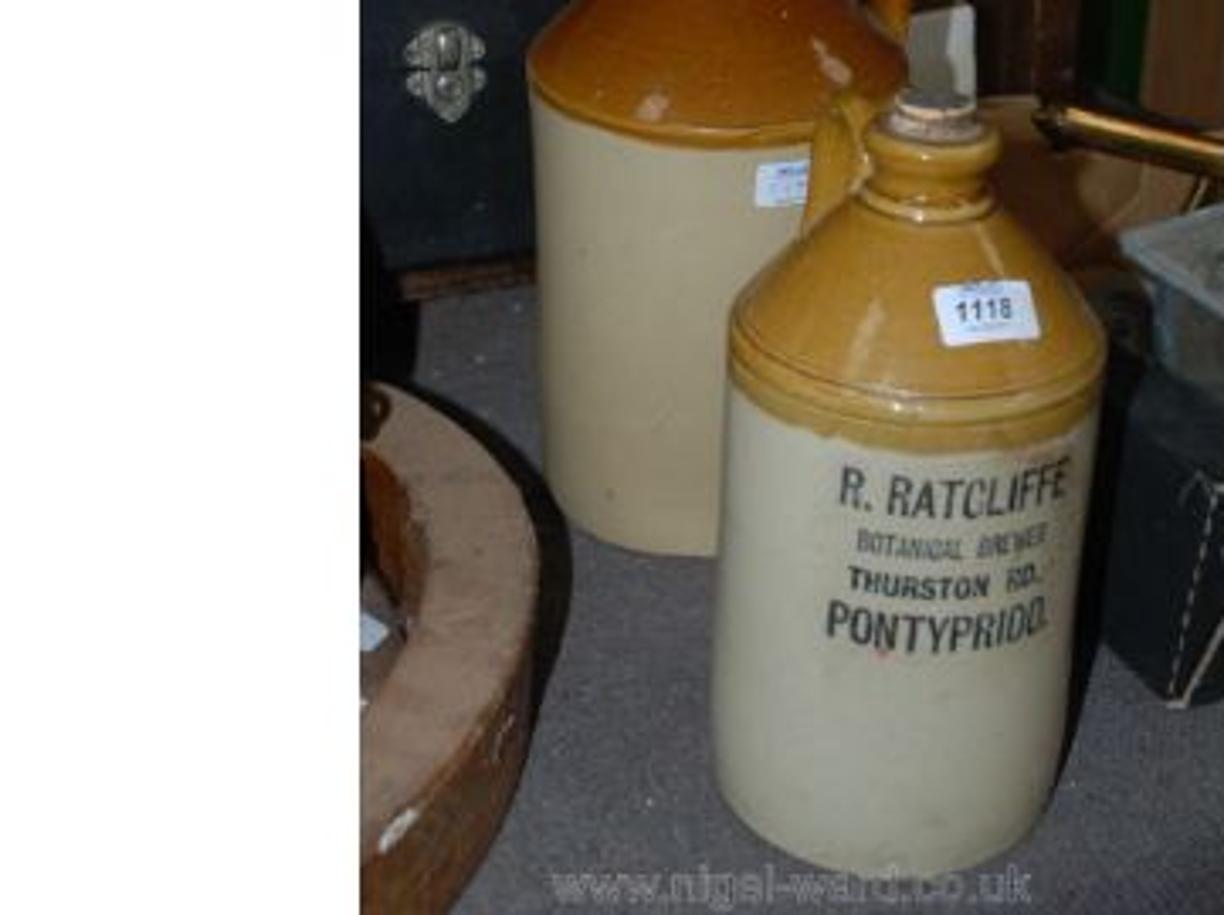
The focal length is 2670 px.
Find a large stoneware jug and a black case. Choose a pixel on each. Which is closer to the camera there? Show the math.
Large stoneware jug: at (903, 513), depth: about 104.8 cm
Black case: at (476, 15), depth: about 142.0 cm
Depths: 104.8 < 142.0
Closer: large stoneware jug
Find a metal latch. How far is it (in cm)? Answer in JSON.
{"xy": [445, 69], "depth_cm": 142.3}
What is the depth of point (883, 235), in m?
1.05
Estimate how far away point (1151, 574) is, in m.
1.20
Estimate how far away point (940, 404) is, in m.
1.03
